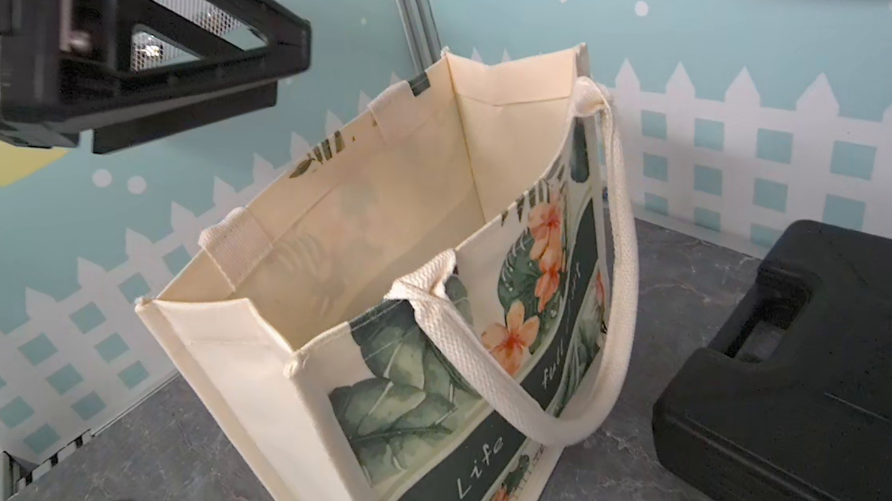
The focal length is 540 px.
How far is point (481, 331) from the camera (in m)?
0.275
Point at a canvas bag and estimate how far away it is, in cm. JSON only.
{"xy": [381, 320], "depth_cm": 22.6}
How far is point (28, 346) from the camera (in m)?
0.630
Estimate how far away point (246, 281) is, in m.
0.317
